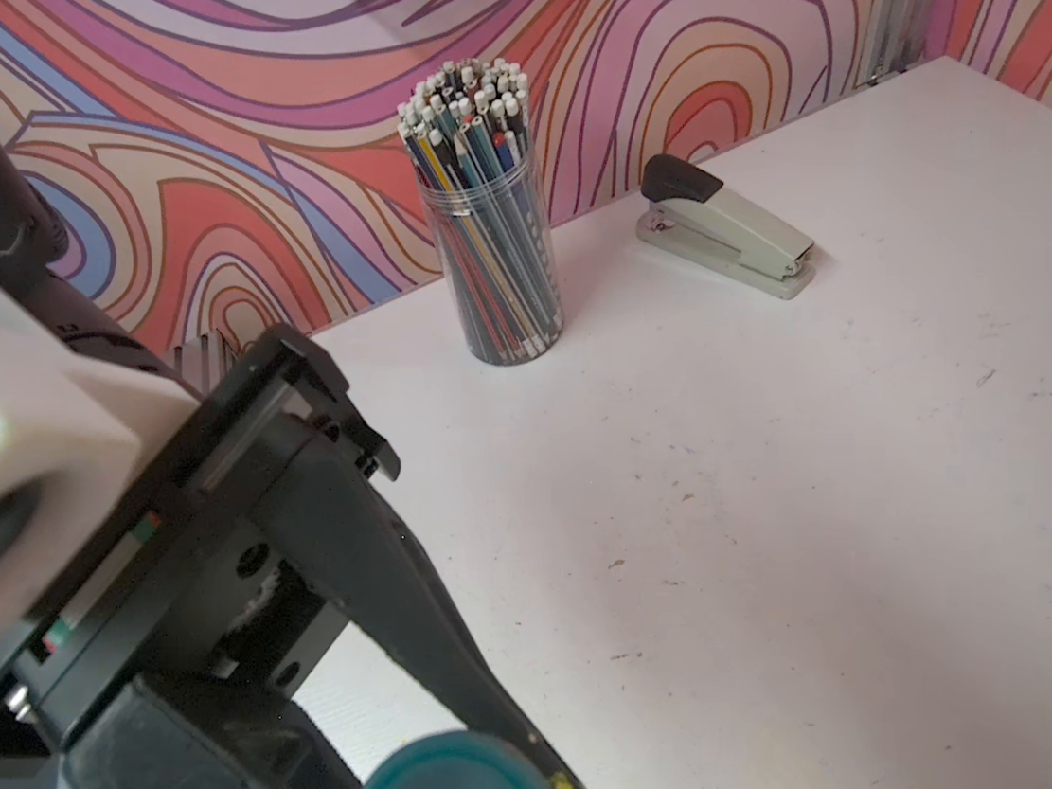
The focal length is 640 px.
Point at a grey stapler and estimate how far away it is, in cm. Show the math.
Position in the image: (703, 222)
Edge pixels: (642, 192), (812, 262)
Apparent size = √((812 - 642)² + (262 - 192)²) = 184 px
Real size ≈ 14.3 cm
Distance from the camera = focal length × real size / apparent size = 640 × 14.3 / 184 = 49.7 cm
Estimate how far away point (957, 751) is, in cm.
30.1
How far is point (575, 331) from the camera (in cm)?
52.2
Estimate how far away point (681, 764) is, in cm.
32.9
